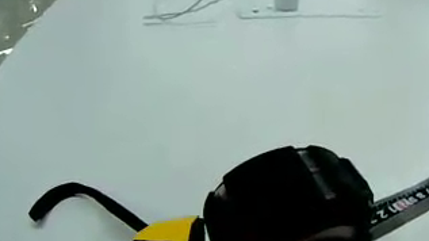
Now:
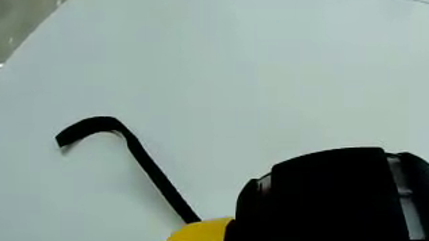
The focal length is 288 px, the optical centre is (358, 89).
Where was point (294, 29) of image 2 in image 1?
[201, 68]
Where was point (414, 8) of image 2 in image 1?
[302, 24]
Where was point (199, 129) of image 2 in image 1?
[148, 174]
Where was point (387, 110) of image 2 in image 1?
[296, 120]
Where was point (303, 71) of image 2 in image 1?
[218, 104]
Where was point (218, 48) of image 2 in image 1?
[141, 100]
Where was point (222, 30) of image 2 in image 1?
[140, 83]
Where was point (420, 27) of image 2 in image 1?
[310, 41]
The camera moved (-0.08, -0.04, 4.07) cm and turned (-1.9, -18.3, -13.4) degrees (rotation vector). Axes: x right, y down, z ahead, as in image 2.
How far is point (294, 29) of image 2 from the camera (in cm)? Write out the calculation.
Same point in image 1: (201, 68)
Lens distortion: too large to triangulate
Depth by eye ~ 30.0 cm
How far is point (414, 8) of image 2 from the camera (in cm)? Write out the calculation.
Same point in image 1: (302, 24)
Lens distortion: small
Without the rotation = (302, 24) rotated by (1.9, 18.3, 13.4) degrees = (412, 14)
Disparity in y = 14 - 8 = 6 px, too small to triangulate
Depth by eye ~ 43.6 cm
